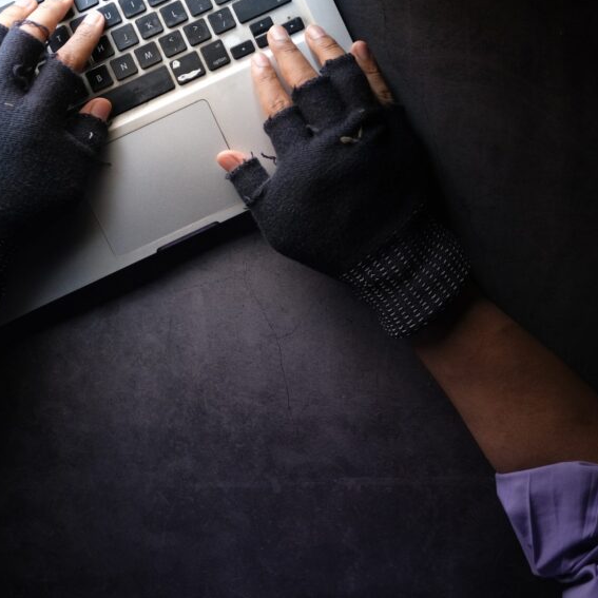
**camera to the laptop keyboard distance pls
[cm]**
58.3cm

**Kindly provide the distance between the laptop keyboard at (157,8) and the silver laptop at (141,59). [cm]**
3.7cm

